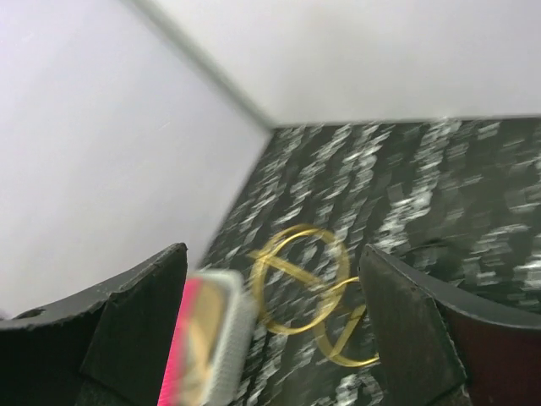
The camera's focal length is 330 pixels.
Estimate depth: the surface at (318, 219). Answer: Looks like 72.2 cm.
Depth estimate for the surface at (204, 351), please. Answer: That's 61.0 cm.
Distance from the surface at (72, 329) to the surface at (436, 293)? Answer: About 8.6 cm apart.
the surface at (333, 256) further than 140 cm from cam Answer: No.
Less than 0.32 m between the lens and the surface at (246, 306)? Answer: No.
